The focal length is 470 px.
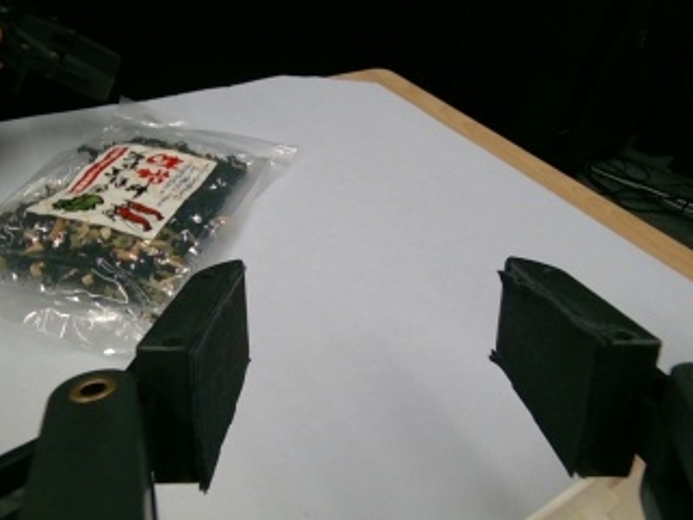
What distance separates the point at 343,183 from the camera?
1.447 ft

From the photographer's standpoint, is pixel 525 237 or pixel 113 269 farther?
pixel 525 237

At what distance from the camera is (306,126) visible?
0.517 metres

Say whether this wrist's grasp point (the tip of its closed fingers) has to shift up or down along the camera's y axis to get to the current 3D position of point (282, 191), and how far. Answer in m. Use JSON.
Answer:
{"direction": "up", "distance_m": 0.068}

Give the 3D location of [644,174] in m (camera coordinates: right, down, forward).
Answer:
(1.181, -0.340, 1.886)

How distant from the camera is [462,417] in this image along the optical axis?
0.273 metres

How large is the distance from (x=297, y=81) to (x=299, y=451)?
1.613ft

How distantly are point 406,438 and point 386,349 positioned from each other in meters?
0.060

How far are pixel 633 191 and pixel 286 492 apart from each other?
1.926 metres

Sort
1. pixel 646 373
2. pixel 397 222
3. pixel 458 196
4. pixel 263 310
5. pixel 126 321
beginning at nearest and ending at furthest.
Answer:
pixel 646 373 → pixel 126 321 → pixel 263 310 → pixel 397 222 → pixel 458 196

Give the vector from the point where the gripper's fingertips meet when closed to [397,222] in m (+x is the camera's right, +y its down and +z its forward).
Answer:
(0.037, -0.039, 0.291)

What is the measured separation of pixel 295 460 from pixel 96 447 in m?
0.210

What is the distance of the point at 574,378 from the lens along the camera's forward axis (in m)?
0.075

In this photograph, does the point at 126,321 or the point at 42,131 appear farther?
the point at 42,131

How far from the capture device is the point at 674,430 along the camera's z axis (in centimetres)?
6.2

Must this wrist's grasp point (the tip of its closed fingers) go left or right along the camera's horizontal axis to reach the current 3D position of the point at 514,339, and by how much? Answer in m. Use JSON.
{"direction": "right", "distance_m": 0.027}

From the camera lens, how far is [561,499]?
19.0cm

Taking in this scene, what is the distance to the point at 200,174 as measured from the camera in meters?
0.404

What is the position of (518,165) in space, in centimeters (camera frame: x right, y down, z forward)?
(18.6, -10.2, 51.3)

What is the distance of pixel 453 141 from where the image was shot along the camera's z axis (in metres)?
0.521

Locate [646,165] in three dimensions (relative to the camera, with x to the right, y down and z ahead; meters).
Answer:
(1.223, -0.385, 1.938)

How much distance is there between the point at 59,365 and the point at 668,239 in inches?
20.33

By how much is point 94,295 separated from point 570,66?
1494mm

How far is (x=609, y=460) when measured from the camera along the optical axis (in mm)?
75

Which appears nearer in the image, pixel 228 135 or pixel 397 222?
pixel 397 222

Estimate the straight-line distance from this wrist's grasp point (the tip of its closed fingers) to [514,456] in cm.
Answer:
19.6

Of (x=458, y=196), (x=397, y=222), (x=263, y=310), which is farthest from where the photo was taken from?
(x=458, y=196)
